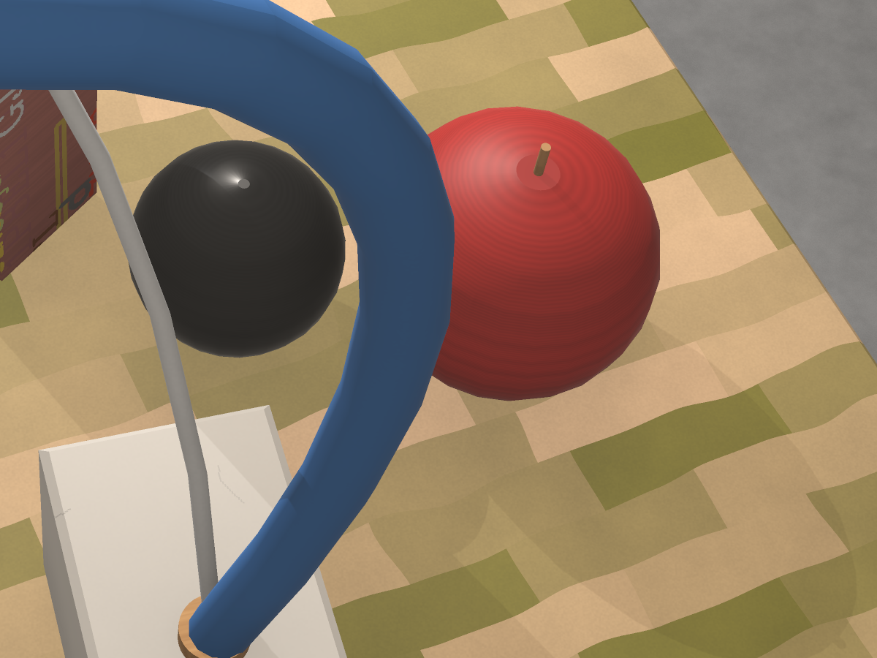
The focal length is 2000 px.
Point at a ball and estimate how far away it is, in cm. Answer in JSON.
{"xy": [241, 246], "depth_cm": 49.5}
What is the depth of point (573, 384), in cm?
51.8
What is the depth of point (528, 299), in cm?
49.0
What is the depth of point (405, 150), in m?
0.241
